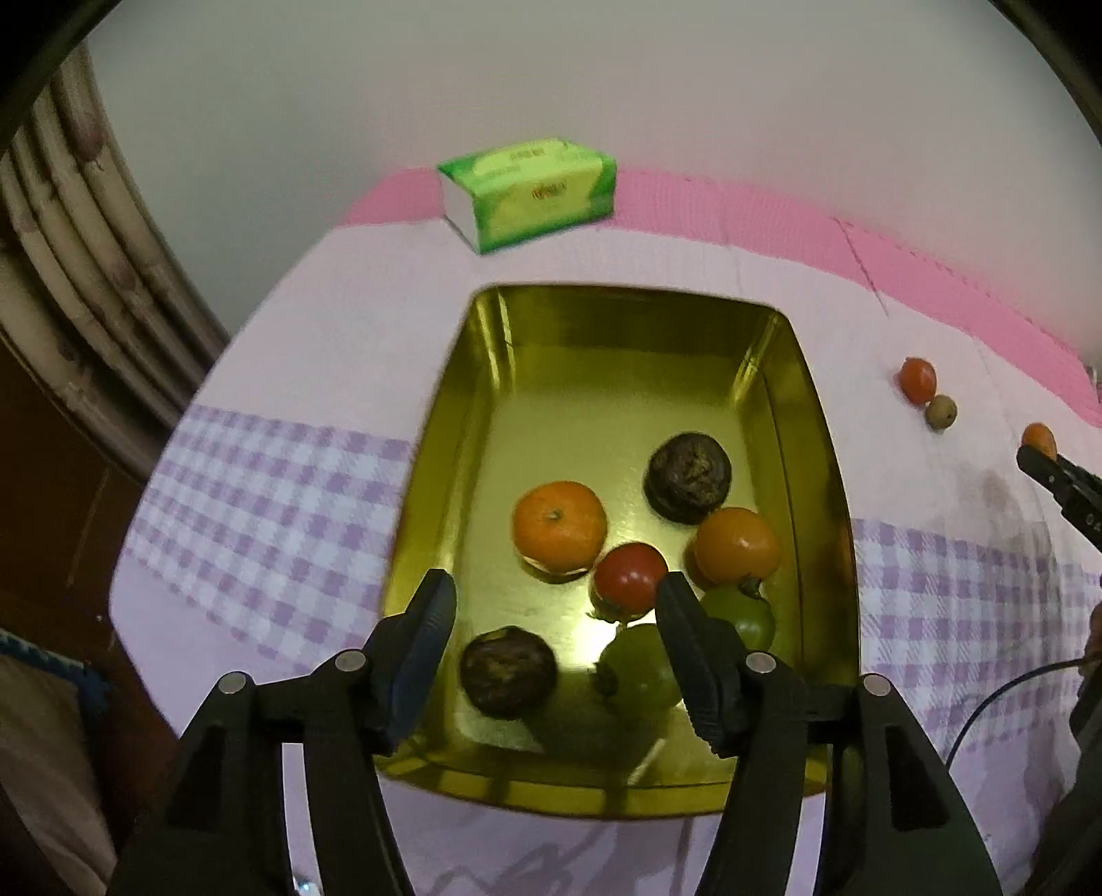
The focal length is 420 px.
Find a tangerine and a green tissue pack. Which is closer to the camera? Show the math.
Tangerine: at (559, 527), depth ≈ 16.4 cm
Green tissue pack: at (532, 192), depth ≈ 28.0 cm
Comparison: 16.4 < 28.0
Closer to the camera: tangerine
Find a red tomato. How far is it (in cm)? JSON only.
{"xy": [629, 576], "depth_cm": 15.8}
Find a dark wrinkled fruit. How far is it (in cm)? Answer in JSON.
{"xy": [689, 478], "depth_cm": 18.1}
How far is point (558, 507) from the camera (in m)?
0.167
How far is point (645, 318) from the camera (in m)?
0.222
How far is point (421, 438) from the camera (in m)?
0.164
